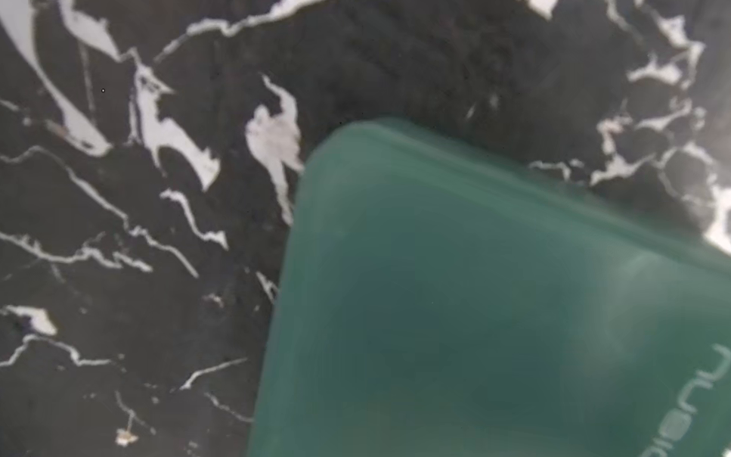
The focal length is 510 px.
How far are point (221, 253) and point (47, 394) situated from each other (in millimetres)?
57

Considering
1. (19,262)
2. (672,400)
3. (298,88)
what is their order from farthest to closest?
(19,262), (298,88), (672,400)

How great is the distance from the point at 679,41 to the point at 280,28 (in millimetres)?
61

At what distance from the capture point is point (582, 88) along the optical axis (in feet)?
0.259

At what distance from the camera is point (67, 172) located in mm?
104

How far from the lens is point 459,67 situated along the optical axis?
83mm

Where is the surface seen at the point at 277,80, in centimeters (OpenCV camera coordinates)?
(-1.3, -2.2, 9.0)

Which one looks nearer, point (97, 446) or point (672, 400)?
point (672, 400)

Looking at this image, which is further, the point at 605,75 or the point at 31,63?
the point at 31,63

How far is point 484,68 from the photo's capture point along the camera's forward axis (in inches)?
3.21

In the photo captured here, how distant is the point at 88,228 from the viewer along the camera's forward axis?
0.349 feet

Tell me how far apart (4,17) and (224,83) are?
0.037m

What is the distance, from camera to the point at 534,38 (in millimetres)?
79

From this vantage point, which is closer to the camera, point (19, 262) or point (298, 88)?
point (298, 88)

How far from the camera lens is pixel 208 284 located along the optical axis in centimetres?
10.4

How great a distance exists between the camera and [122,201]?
0.103m

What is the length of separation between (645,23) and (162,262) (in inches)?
3.64

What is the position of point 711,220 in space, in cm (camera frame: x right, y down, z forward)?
(5.9, -0.1, 7.9)

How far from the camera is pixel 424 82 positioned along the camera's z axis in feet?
0.277

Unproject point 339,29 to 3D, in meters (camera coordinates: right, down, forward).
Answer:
(-0.003, -0.028, 0.085)

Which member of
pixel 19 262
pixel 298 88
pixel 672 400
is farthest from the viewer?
pixel 19 262

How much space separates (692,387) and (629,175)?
0.034 meters
